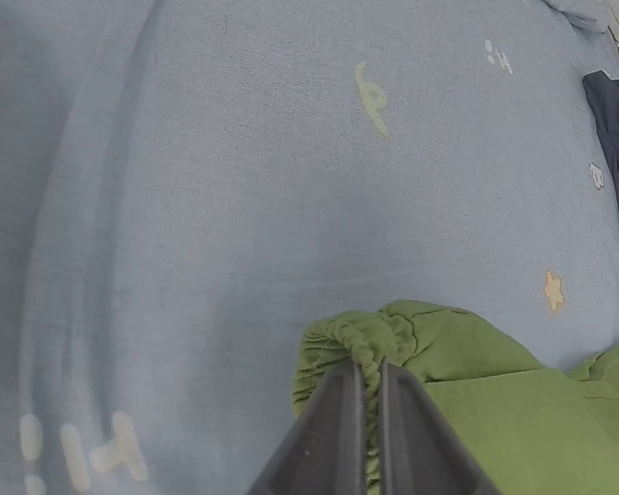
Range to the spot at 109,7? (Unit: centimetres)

It's 14.0 centimetres away.

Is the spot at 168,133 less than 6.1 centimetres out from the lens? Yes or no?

no

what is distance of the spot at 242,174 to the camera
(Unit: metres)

Approximately 0.162 metres.

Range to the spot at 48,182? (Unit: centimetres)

Estimated at 12.5 centimetres.

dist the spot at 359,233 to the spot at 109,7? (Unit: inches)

approx 6.8 inches

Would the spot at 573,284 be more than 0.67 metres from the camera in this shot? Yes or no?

no

